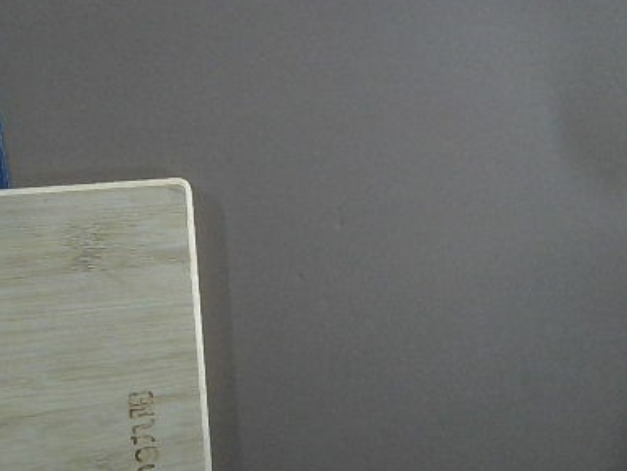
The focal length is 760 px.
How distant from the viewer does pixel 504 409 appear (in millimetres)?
374

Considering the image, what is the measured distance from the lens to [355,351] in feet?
1.166

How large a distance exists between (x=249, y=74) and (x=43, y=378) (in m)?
0.153

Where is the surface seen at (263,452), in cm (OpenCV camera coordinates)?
(-2.2, 9.7, 34.9)

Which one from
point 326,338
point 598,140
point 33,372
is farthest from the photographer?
point 598,140

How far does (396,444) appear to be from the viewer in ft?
1.191

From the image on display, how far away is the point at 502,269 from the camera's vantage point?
36.9cm

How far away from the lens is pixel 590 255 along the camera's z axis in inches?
14.92

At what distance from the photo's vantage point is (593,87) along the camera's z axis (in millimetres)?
373

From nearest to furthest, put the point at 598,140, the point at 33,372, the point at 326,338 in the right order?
the point at 33,372, the point at 326,338, the point at 598,140

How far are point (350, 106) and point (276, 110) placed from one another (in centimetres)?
3.5

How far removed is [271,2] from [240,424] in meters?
0.189

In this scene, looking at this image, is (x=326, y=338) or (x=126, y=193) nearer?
(x=126, y=193)

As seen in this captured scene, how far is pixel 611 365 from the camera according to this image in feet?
1.267

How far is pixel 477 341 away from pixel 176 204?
6.28 inches

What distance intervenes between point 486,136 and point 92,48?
0.185 metres

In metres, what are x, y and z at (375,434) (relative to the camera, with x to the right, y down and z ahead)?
(0.029, 0.092, 0.360)

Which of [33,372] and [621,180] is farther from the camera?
[621,180]

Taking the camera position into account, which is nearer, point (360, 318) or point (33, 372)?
point (33, 372)

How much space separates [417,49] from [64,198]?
0.171 metres

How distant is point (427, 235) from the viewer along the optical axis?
35.9 centimetres

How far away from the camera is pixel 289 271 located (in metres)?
0.345

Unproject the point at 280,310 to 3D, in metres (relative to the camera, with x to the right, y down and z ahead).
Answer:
(-0.015, 0.034, 0.346)
